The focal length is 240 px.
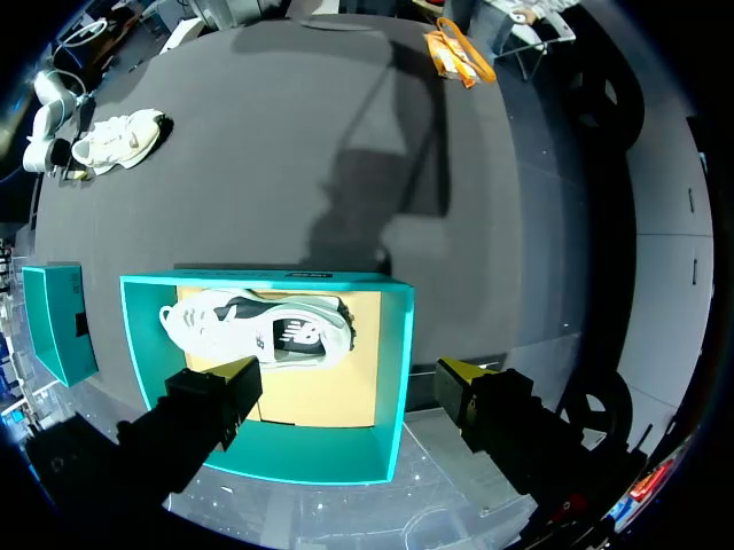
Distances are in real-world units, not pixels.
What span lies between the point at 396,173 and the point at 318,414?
0.432m

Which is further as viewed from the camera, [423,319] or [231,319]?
[423,319]

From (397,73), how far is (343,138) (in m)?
0.192

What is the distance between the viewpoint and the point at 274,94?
33.1 centimetres

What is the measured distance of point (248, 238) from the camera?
35.1cm

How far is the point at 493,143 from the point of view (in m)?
0.376

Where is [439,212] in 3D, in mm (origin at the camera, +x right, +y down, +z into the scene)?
(132, -102, 376)

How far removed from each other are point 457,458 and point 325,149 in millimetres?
481

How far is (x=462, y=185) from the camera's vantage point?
1.234 ft

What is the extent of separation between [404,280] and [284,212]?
0.702 ft

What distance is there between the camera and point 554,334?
1.450 feet

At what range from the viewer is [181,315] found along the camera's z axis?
0.282 meters

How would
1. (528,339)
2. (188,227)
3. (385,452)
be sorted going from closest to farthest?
(385,452) < (188,227) < (528,339)

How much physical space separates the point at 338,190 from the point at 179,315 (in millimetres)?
310

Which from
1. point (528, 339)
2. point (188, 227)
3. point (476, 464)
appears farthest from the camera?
point (528, 339)

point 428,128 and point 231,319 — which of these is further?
point 428,128

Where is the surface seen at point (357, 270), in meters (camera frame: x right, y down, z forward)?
(-0.003, -0.005, 0.371)

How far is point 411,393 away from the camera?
0.397 metres

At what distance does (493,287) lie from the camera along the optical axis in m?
0.398

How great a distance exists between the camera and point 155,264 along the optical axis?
13.20 inches

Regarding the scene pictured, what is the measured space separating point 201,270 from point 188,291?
0.210 ft

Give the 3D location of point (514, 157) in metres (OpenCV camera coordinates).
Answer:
(0.319, -0.241, 0.382)

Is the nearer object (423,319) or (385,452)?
(385,452)
